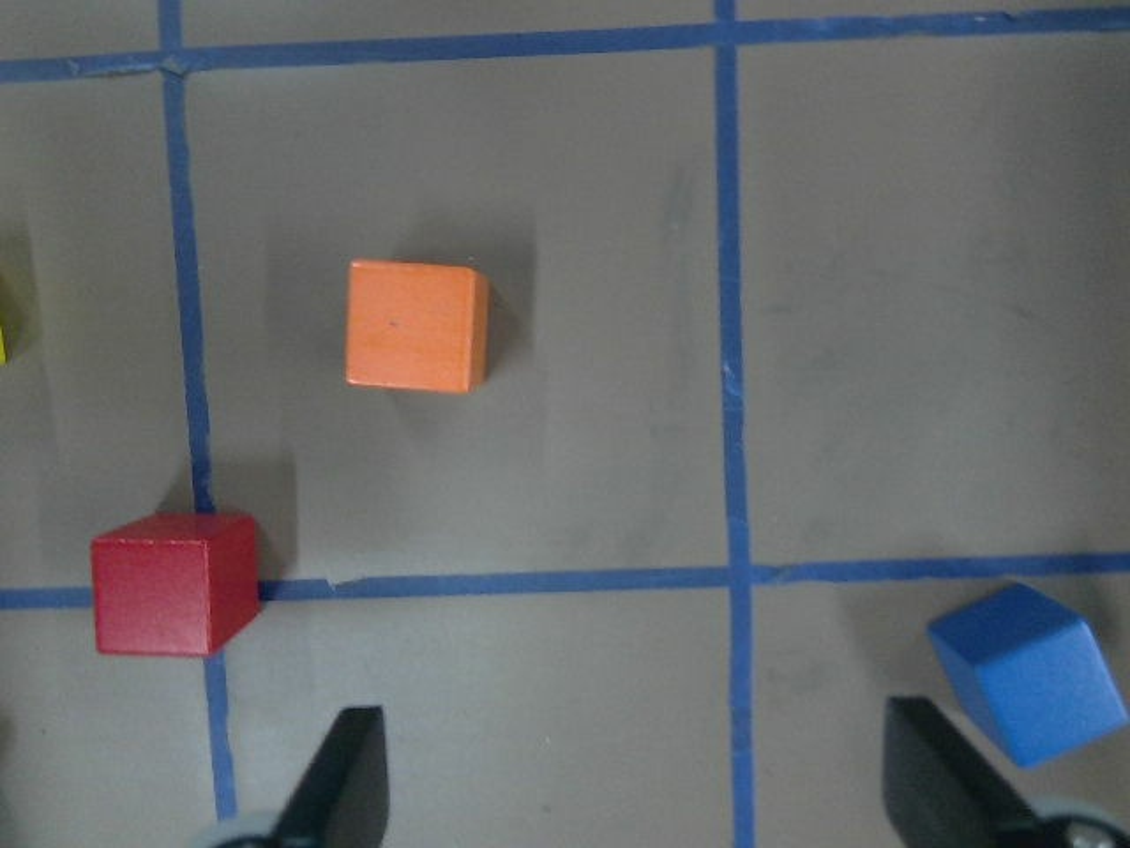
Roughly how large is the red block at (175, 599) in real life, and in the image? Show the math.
Real size: about 6.2 cm
Edges: (175, 514), (175, 654)
Size in pixels = 654 - 514 = 140 px
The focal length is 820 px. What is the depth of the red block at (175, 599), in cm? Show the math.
Distance from the camera = focal length * real size / size in pixels = 820 * 6.2 / 140 = 36.3 cm
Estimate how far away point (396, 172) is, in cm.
36.2
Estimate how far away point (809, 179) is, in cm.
36.0
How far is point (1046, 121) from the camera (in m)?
0.355
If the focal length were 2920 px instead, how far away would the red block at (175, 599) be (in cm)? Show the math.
Distance from the camera = focal length * real size / size in pixels = 2920 * 6.2 / 140 = 129.3 cm
